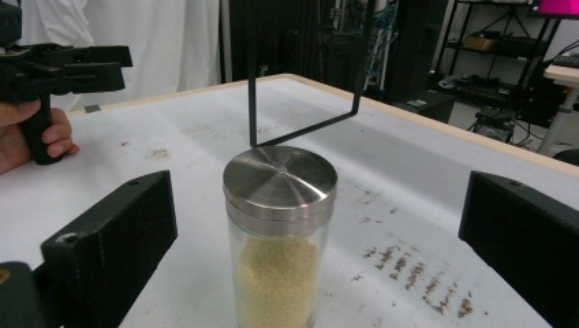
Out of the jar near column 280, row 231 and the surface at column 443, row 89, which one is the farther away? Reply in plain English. Between the jar near column 280, row 231 and the surface at column 443, row 89, the greater distance from the camera belongs to the surface at column 443, row 89.
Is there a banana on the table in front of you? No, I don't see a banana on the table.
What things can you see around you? A glass container, a black wire frame, a hand holding a black gripper, a table, shelves and a white curtain.
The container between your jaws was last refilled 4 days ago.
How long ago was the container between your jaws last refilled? 4 days ago.
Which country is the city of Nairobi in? Kenya.
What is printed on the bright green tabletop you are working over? The tabletop is white, with brownish marks.
